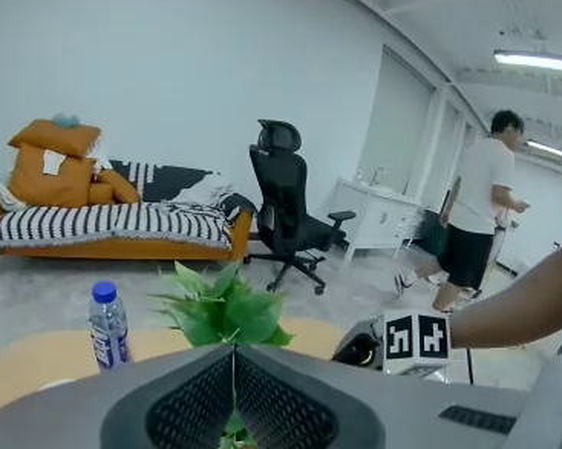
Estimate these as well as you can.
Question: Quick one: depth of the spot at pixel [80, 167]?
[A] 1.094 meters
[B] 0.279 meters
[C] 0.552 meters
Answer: A

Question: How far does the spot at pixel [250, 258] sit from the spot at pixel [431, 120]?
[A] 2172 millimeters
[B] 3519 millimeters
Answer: B

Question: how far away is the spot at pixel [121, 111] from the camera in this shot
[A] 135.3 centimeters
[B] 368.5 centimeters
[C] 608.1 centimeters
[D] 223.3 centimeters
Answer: A

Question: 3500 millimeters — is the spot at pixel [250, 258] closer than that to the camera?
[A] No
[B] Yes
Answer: B

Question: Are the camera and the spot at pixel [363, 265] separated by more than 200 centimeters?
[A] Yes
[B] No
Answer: A

